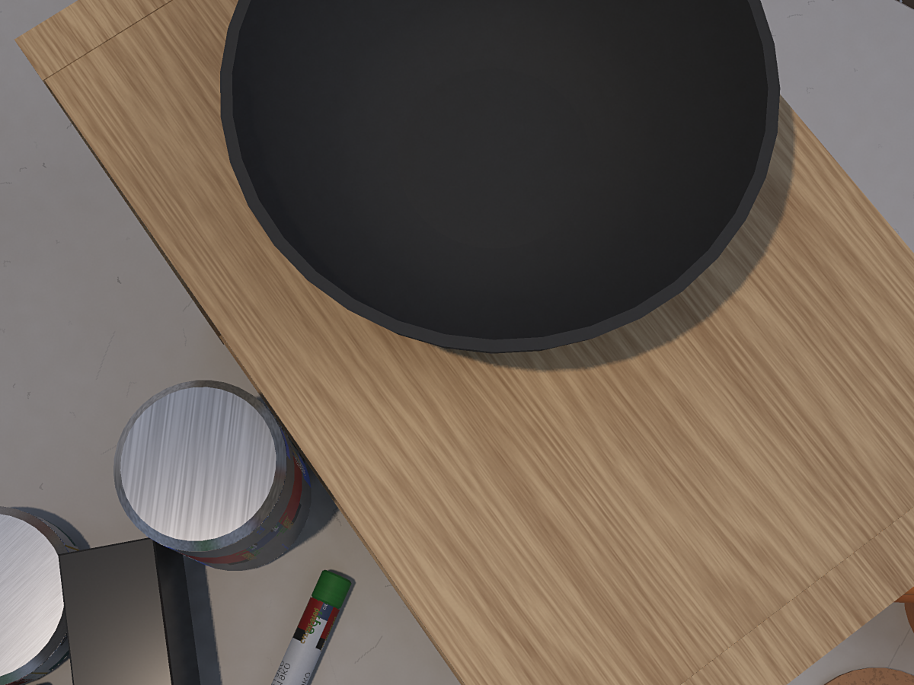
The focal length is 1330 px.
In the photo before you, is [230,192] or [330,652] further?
[330,652]

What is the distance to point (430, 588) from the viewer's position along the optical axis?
1.156 feet

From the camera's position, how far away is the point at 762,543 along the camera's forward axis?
0.356m

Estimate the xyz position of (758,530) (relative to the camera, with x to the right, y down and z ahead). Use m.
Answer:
(0.080, 0.050, 0.356)

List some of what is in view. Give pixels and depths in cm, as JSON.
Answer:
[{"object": "bowl", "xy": [500, 154], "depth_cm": 37.8}]

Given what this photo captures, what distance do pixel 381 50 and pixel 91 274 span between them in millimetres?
368

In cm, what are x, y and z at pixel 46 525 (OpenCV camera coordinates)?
(-19.6, 8.8, 63.7)

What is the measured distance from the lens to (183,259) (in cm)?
37.5

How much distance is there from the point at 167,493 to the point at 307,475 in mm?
108

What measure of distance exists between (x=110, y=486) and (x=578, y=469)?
378 mm

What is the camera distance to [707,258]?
0.319 meters

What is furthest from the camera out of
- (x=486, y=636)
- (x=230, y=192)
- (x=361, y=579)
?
(x=361, y=579)

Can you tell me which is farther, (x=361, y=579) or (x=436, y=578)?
(x=361, y=579)

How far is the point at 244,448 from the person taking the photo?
1.861 ft

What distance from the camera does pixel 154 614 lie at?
59.4 cm

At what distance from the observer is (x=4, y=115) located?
2.373ft

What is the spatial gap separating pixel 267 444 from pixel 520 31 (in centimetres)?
24.7

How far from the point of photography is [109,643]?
59.0 centimetres
